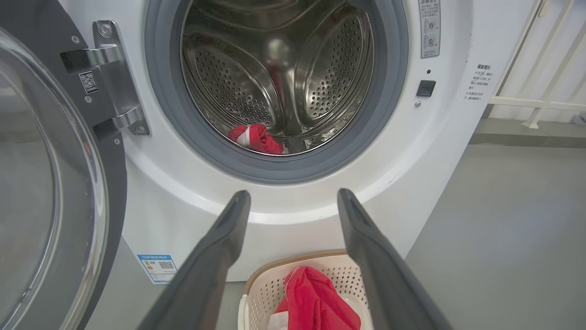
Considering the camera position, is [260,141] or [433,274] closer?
[260,141]

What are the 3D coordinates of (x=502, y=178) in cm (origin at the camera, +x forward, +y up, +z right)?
(100.2, -1.1, 96.5)

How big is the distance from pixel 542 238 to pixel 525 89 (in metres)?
0.956

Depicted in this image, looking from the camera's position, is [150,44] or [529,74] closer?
[150,44]

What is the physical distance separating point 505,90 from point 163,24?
1.672 meters

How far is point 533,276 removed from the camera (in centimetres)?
60.1

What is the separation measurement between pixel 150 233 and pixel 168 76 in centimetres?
28.3

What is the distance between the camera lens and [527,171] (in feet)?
3.544

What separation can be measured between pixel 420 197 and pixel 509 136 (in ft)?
4.350

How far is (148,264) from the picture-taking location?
17.76 inches

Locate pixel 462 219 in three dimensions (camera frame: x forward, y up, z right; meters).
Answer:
(0.761, -0.151, 0.585)

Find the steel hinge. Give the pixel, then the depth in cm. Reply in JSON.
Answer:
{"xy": [114, 82], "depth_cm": 26.1}

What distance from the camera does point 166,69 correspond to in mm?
275

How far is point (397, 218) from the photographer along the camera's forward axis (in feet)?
1.443

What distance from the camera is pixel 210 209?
39.7 cm

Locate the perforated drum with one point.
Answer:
[229,78]

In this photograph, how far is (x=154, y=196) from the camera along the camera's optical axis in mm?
367

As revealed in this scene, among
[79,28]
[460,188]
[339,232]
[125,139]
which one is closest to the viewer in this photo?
[79,28]

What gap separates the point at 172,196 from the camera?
371 mm
